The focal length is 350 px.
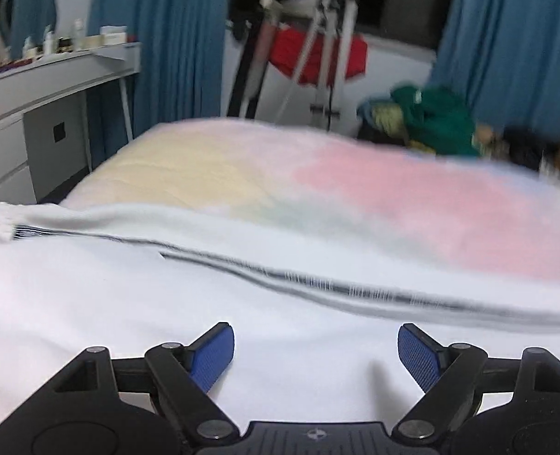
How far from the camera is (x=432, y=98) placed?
4.584 feet

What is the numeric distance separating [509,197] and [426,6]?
166.5 centimetres

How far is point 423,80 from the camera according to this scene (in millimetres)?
1676

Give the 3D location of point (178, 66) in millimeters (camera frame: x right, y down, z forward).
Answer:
(-587, -907, 1749)

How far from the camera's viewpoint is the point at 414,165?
0.586 metres

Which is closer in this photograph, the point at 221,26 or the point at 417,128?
the point at 417,128

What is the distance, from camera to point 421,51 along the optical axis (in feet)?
5.234

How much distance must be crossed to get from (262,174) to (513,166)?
1.347 metres

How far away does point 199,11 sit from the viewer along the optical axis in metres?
1.598

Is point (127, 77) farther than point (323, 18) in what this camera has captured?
Yes

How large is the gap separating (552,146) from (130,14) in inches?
102.33

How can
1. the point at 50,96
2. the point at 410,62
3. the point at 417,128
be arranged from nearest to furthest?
the point at 50,96, the point at 417,128, the point at 410,62

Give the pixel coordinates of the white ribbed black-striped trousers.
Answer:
(175, 294)

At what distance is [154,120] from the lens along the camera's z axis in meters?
1.905

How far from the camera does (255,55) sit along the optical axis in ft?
3.269

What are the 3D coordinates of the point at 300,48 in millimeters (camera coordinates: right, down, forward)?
(67, -755, 1324)

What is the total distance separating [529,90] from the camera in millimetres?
1511

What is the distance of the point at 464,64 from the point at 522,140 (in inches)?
20.70
